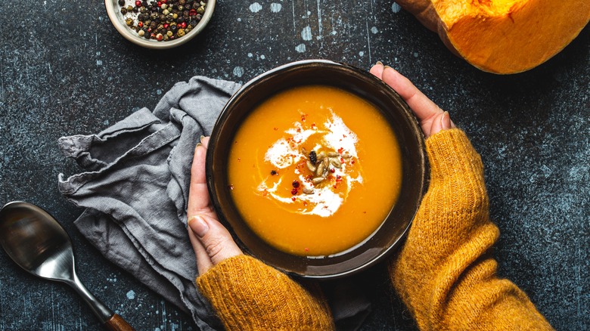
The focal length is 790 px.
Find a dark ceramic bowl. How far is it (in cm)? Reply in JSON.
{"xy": [347, 84], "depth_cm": 59.8}
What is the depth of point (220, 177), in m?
0.59
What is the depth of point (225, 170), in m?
0.60
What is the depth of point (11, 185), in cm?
66.3
